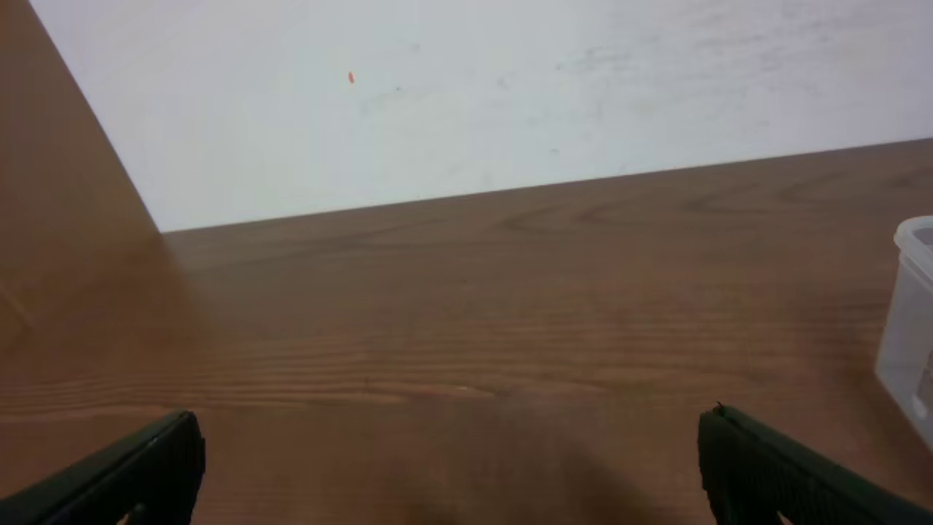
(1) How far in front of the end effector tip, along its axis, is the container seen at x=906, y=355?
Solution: 134 mm
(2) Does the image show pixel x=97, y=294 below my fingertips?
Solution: No
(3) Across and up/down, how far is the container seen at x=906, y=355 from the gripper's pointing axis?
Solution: Right 234 mm and down 82 mm
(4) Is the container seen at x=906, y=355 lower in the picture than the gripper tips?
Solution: No
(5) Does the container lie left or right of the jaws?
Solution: Right
